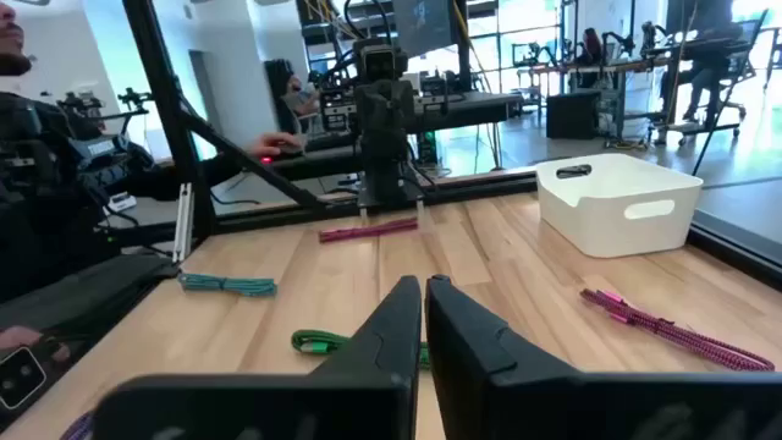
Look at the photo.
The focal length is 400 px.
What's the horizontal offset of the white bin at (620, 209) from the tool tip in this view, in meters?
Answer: Right by 0.258 meters
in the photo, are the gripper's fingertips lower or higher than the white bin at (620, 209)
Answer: Lower
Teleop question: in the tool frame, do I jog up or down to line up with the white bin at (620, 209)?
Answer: Down
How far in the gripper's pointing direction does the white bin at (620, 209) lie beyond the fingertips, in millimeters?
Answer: Around 337 millimeters
